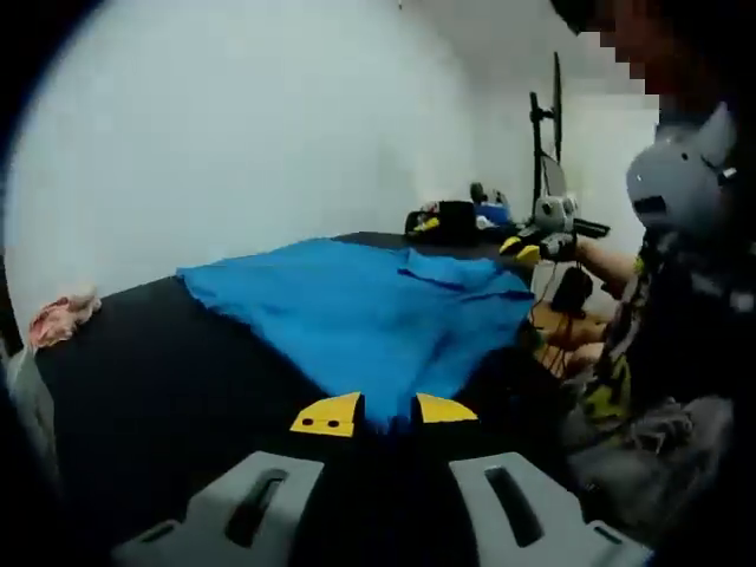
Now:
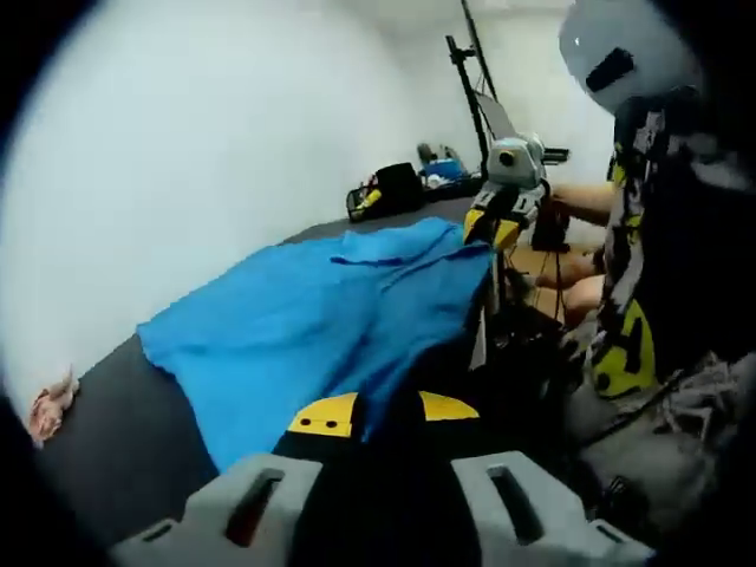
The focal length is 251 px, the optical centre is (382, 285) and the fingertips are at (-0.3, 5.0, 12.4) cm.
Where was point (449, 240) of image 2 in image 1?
[500, 281]
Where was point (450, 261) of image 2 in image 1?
[502, 299]
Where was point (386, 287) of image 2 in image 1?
[449, 306]
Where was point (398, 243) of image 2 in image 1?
[457, 273]
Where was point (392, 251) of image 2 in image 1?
[453, 277]
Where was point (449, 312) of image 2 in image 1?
[505, 332]
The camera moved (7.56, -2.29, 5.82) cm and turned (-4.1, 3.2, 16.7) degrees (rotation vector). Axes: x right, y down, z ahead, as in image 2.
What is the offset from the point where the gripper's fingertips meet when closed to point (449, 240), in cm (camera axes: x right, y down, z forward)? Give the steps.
Match in image 1: (500, 281)
Lens distortion: too large to triangulate
Depth ≈ 33.6 cm
Right of the camera ≈ 9.3 cm
Down from the camera ≈ -6.2 cm
Offset = (right, down, depth) - fingertips = (9.3, -6.2, 33.6) - (-0.3, 5.0, 12.4) = (9.6, -11.2, 21.2) cm
Between the fingers? no
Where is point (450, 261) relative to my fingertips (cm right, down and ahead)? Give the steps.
Match in image 1: (502, 299)
Lens distortion: too large to triangulate
Depth ≈ 27.4 cm
Right of the camera ≈ 7.7 cm
Down from the camera ≈ -2.6 cm
Offset = (right, down, depth) - fingertips = (7.7, -2.6, 27.4) - (-0.3, 5.0, 12.4) = (8.0, -7.6, 15.0) cm
Between the fingers? no
